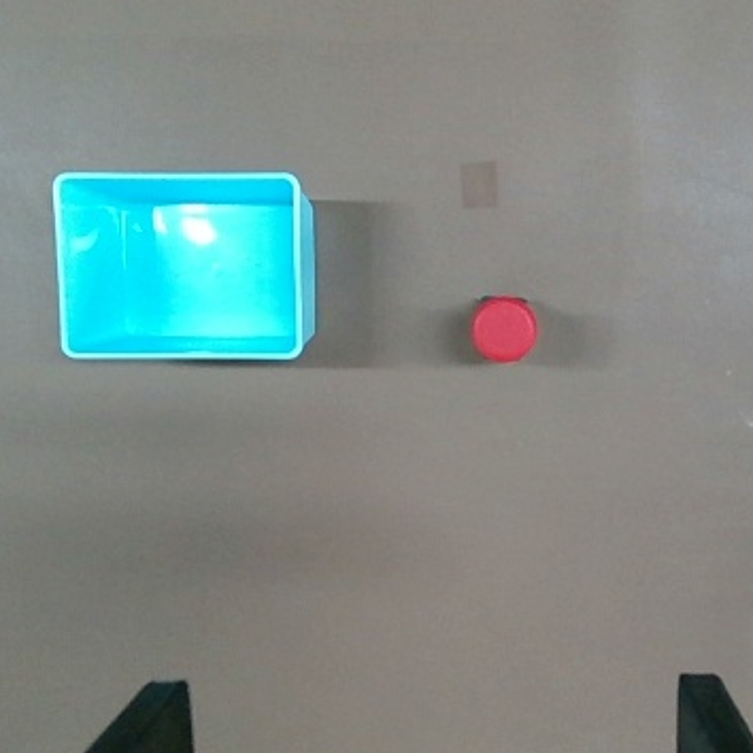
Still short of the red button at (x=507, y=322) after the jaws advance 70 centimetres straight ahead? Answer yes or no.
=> no
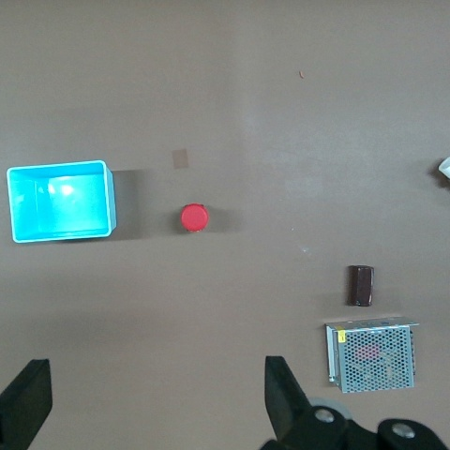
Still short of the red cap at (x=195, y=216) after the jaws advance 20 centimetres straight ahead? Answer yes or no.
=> yes
